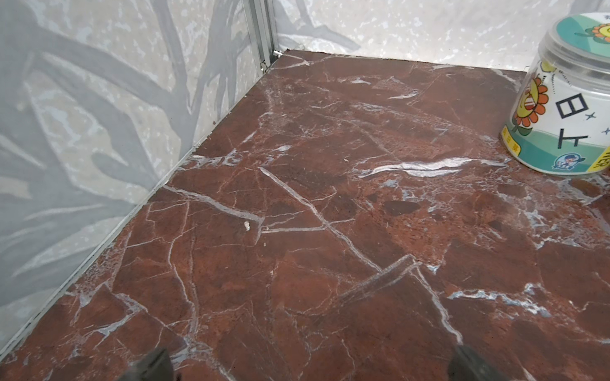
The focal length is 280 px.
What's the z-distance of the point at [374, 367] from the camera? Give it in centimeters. The point at [374, 367] sits about 14.9 centimeters away.
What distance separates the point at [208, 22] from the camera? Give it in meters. Looks like 0.365 meters.
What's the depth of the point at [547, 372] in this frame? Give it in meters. Depth: 0.140 meters.
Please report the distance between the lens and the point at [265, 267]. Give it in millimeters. Roughly 196 millimeters.
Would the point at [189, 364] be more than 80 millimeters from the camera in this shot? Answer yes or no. yes
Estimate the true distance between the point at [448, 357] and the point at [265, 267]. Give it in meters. Somewhere around 0.122 meters.
